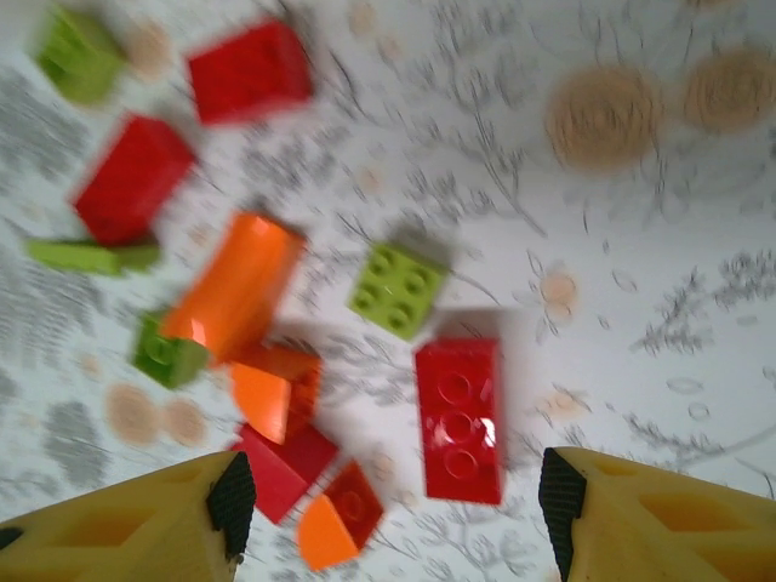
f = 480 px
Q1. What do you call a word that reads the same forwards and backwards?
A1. A palindrome

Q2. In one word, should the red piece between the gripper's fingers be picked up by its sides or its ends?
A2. Sides

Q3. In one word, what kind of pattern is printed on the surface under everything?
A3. Floral

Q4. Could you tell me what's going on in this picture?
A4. Red, green and orange toy building pieces lie scattered on a pale patterned surface, seen from above. Most of them are on the left and in the middle, while the right side is mostly clear. Two yellow gripper fingers with black tips reach in from the bottom corners.

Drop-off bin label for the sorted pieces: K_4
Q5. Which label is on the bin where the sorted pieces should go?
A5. K_4

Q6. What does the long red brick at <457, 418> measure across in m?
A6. 0.032 m

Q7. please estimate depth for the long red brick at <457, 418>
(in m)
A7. 0.186 m

